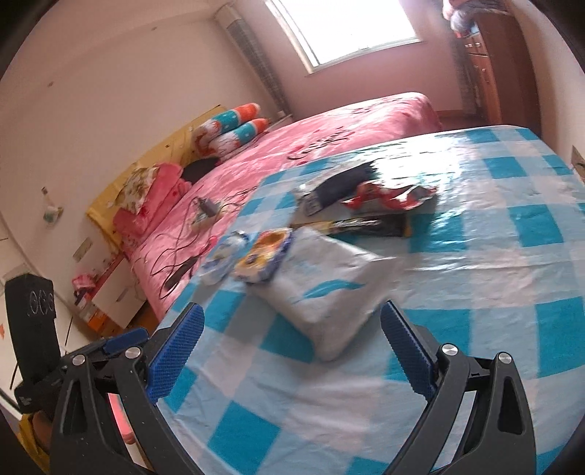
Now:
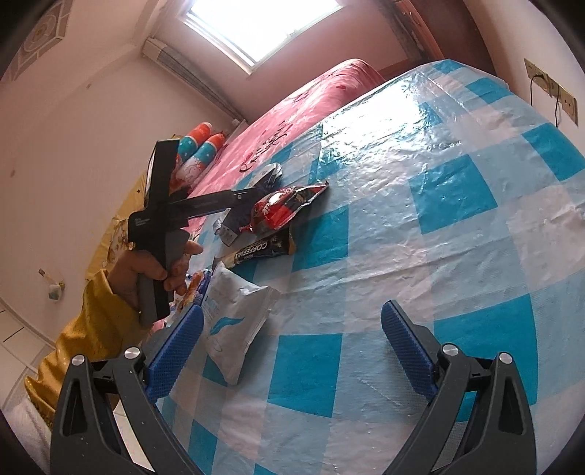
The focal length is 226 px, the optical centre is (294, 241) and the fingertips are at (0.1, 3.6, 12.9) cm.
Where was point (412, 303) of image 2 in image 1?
[520, 291]
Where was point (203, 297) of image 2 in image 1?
[285, 257]
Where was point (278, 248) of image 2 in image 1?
[390, 229]
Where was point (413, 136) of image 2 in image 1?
[506, 178]
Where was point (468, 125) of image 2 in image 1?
[544, 184]
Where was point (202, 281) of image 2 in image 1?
[285, 239]
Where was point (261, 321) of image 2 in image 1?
[384, 291]
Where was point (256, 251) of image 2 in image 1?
[364, 225]
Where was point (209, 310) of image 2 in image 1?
[299, 271]
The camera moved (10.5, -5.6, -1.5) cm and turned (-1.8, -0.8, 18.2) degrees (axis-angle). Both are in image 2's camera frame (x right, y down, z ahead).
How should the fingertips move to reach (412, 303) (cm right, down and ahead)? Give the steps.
Same point in image 1: (520, 291)
Lens distortion: too large to triangulate
Depth by eye ≈ 11.1 cm
Right of the camera ≈ 6.6 cm
Down from the camera ≈ 3.5 cm
From the fingertips = (right, down, depth) - fingertips = (6.6, 3.5, 11.1) - (0.1, 3.6, 12.9) = (6.5, -0.1, -1.8) cm
Between the fingers? no
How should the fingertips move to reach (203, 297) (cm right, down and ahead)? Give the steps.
Same point in image 1: (285, 257)
Lens distortion: too large to triangulate
Depth by eye ≈ 24.8 cm
Right of the camera ≈ -10.8 cm
Down from the camera ≈ 6.7 cm
From the fingertips = (right, down, depth) - fingertips = (-10.8, 6.7, 24.8) - (0.1, 3.6, 12.9) = (-10.9, 3.1, 11.9) cm
Between the fingers? no
